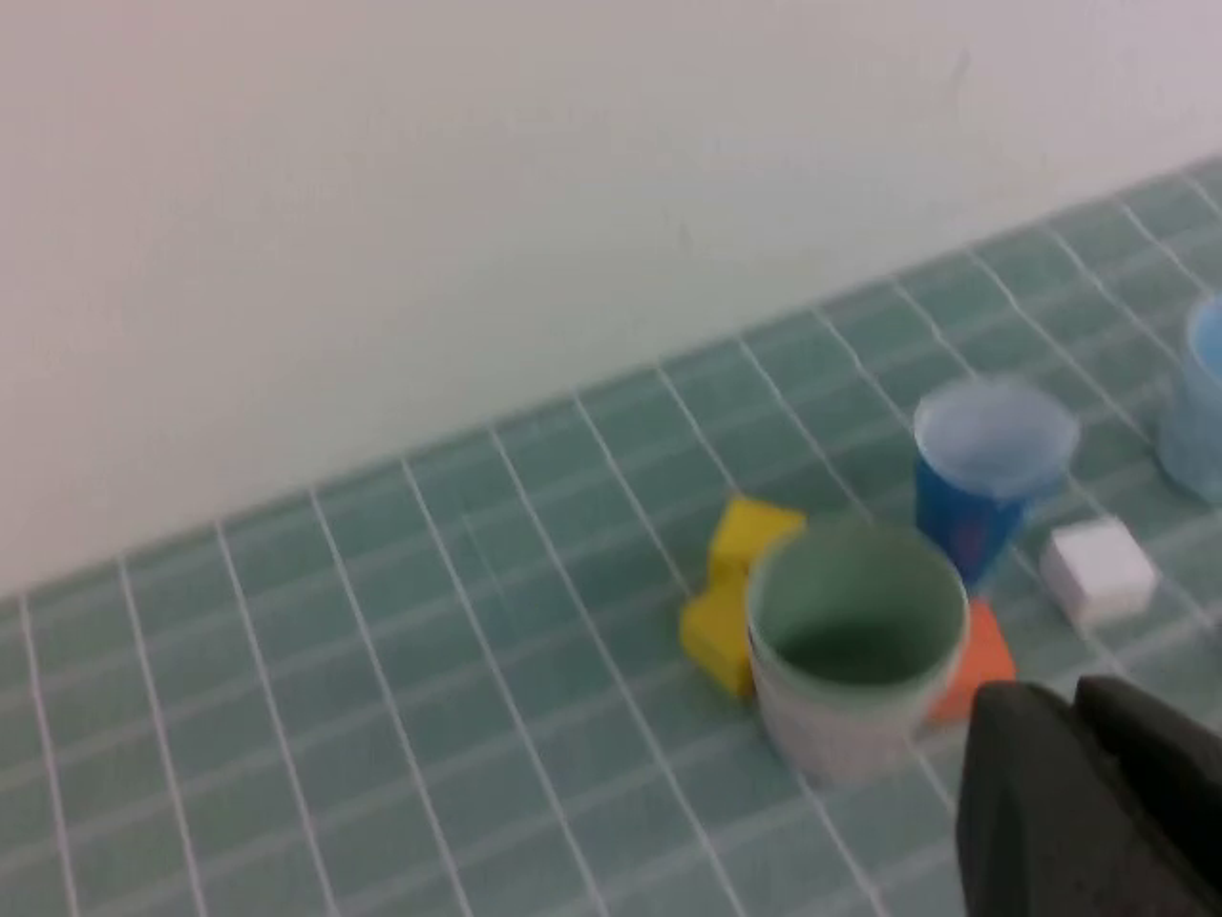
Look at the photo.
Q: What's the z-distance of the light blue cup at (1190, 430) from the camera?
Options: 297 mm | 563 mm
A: 563 mm
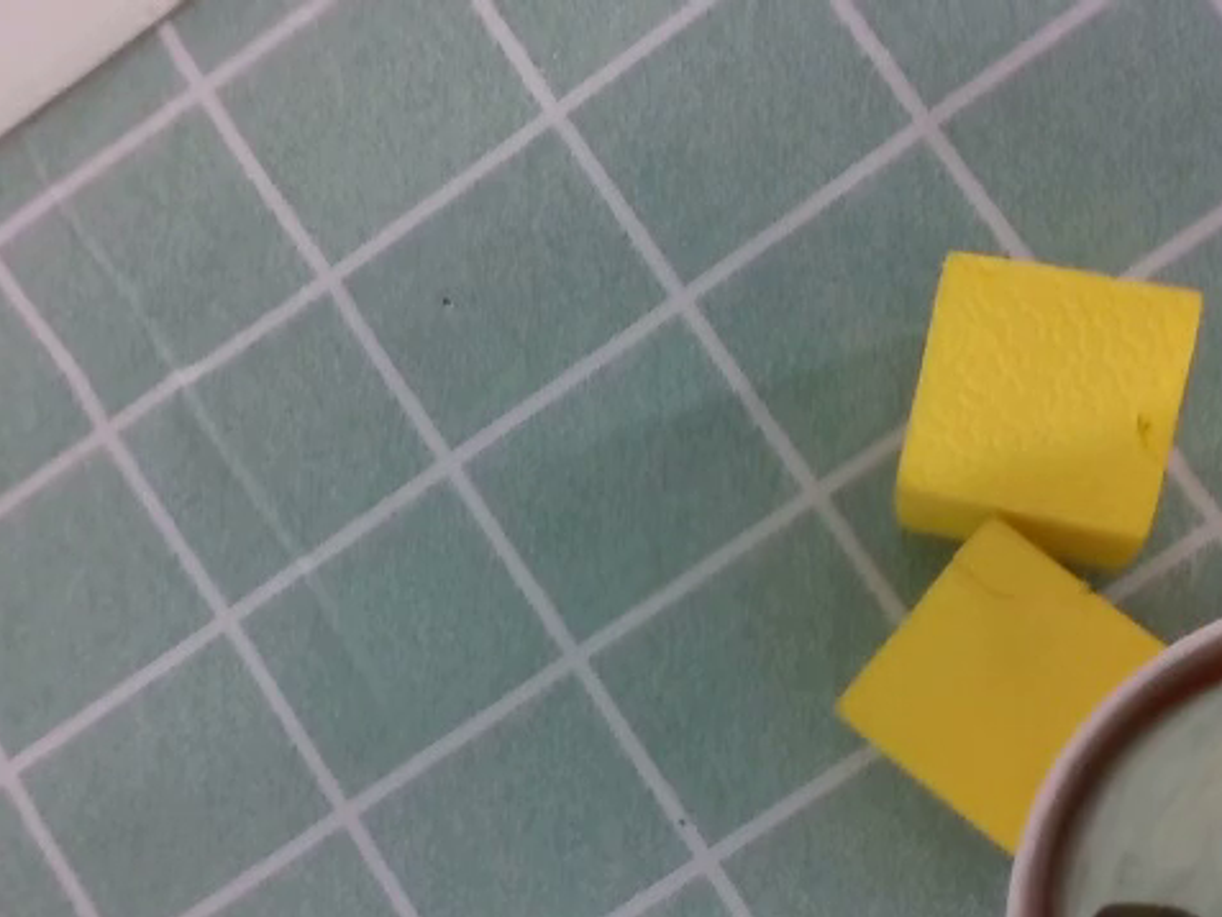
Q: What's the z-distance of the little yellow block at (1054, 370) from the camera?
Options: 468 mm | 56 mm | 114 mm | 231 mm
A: 231 mm
